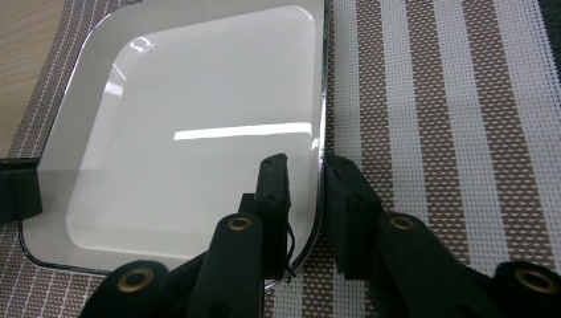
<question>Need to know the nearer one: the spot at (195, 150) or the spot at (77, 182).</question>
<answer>The spot at (195, 150)</answer>
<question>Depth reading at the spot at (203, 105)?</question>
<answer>148 mm</answer>
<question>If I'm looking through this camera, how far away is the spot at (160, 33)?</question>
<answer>186 mm</answer>
